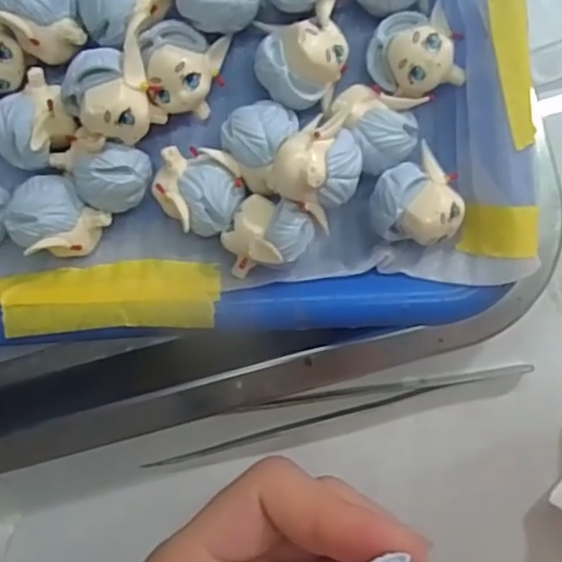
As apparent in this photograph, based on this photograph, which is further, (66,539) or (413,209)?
(66,539)

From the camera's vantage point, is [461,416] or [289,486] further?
[461,416]

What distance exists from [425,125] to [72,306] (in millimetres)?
126

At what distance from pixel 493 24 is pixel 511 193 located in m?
0.049

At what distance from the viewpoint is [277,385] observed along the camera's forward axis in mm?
207

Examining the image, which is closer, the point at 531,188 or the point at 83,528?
the point at 531,188

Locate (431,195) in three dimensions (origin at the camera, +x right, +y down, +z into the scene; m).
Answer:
(0.045, -0.026, 0.189)

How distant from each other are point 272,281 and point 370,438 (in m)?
0.069

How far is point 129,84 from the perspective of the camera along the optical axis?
0.184 m

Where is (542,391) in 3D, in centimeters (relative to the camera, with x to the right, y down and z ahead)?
(9.2, 3.9, 22.5)

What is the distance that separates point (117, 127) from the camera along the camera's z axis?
0.186 meters

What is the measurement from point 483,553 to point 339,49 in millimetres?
181

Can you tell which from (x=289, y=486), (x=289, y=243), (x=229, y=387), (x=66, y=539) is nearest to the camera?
(x=289, y=486)

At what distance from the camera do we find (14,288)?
0.655 feet

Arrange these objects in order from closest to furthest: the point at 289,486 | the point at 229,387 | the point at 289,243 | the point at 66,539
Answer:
the point at 289,486
the point at 289,243
the point at 229,387
the point at 66,539

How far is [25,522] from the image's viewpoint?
8.96 inches

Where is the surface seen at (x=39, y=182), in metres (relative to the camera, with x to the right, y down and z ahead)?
(-0.074, -0.030, 0.198)

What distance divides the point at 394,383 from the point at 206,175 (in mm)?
95

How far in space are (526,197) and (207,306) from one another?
0.330ft

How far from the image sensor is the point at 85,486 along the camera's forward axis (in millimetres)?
226

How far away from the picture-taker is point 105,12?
0.612 feet

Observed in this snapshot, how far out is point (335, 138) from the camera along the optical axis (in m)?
0.181

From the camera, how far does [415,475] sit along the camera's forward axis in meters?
0.229
